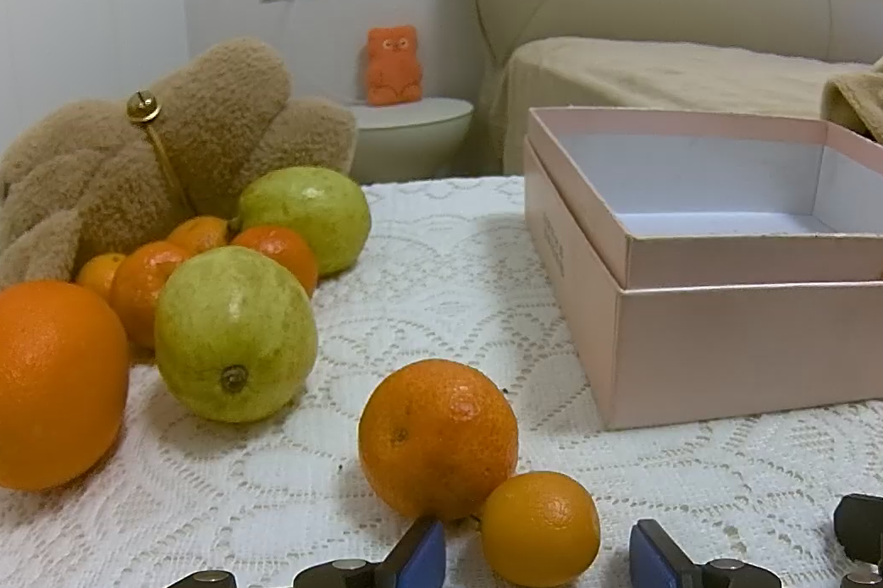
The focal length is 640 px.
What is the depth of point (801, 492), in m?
0.18
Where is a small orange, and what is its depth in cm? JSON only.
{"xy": [542, 528], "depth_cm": 14.7}
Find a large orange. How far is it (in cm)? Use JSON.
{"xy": [38, 382], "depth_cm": 15.1}
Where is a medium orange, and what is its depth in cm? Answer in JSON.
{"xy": [438, 439], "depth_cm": 15.7}
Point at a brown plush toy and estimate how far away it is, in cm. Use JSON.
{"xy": [134, 167], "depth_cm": 26.0}
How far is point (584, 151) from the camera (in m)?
0.34
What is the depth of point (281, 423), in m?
0.21
